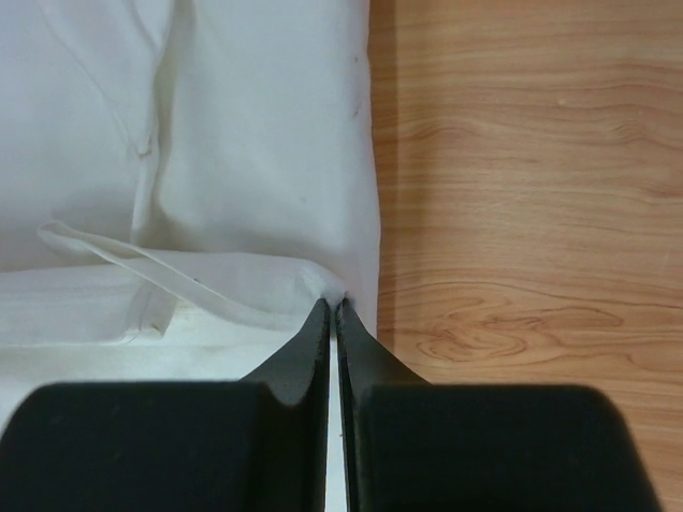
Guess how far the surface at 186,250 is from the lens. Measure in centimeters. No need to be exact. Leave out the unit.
17
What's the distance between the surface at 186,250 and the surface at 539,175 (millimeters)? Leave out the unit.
140
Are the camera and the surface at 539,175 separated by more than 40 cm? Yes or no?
No
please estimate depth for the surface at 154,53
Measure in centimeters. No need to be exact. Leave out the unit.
14
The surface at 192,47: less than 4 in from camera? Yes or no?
No
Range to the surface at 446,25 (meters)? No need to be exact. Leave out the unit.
0.14
